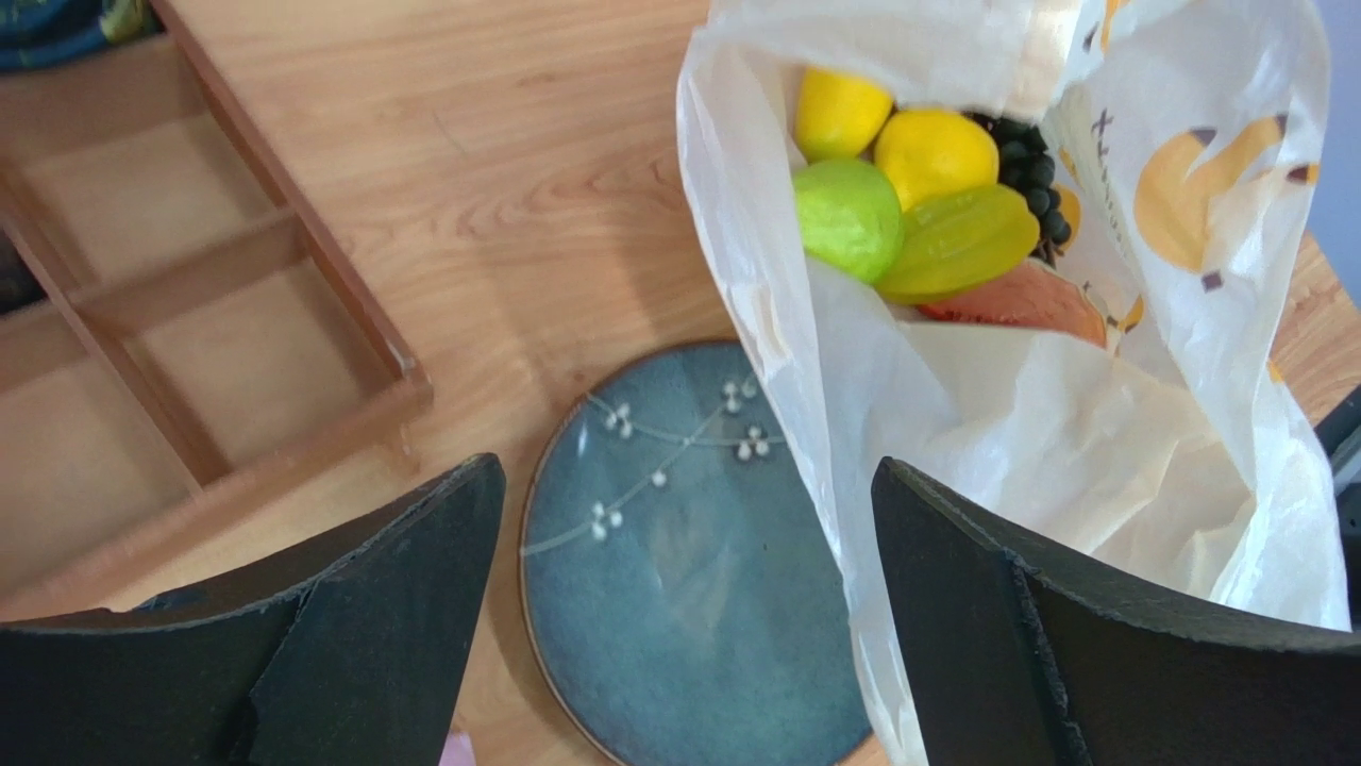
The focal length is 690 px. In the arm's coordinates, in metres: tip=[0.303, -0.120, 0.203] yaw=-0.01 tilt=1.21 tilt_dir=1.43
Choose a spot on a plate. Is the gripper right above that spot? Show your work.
Plate: at (688, 608)
Going straight down, the gripper lands at: (561, 546)
Gap right in the image ≈ 0.067 m
Gap up in the image ≈ -0.024 m
Image right, in the arm's axes = (cos(yaw), sin(yaw)) = (cos(-0.01), sin(-0.01)) = (1.000, -0.010)
Image up, in the arm's axes = (-sin(yaw), cos(yaw)) = (0.010, 1.000)
Move = gap right * image right + gap up * image up = 0.067 * (1.000, -0.010) + (-0.024) * (0.010, 1.000) = (0.067, -0.025) m
Target = tip + move = (0.303, -0.120) + (0.067, -0.025) = (0.370, -0.145) m
Length of the move = sqrt(0.067^2 + (-0.025)^2) = 0.072 m
Lined up (within 0.02 m)? 0.072 >= 0.02, so no
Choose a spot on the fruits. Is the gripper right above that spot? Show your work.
Fruits: at (911, 193)
Going straight down, the gripper lands at: (561, 546)
Gap right in the image ≈ 0.185 m
Gap up in the image ≈ 0.206 m
Image right, in the arm's axes = (cos(yaw), sin(yaw)) = (cos(-0.01), sin(-0.01)) = (1.000, -0.010)
Image up, in the arm's axes = (-sin(yaw), cos(yaw)) = (0.010, 1.000)
Move = gap right * image right + gap up * image up = 0.185 * (1.000, -0.010) + 0.206 * (0.010, 1.000) = (0.187, 0.204) m
Target = tip + move = (0.303, -0.120) + (0.187, 0.204) = (0.490, 0.084) m
Length of the move = sqrt(0.187^2 + 0.204^2) = 0.277 m
Lined up (within 0.02 m)? 0.277 >= 0.02, so no
